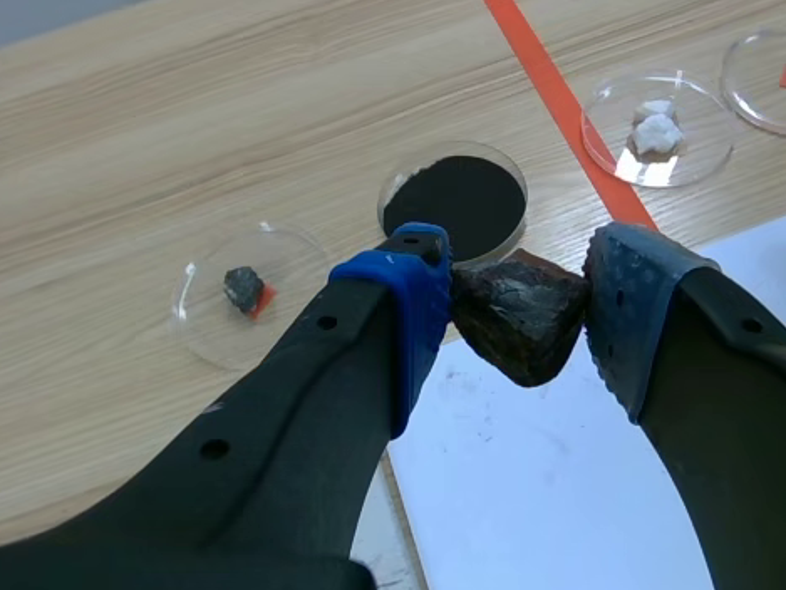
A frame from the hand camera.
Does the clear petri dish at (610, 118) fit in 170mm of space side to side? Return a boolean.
True

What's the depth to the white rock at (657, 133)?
391mm from the camera.

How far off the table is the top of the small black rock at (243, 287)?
Its top is 20mm up.

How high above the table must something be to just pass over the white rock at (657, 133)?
It reaches 16mm.

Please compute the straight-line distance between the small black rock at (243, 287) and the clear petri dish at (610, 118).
Estimated: 246mm.

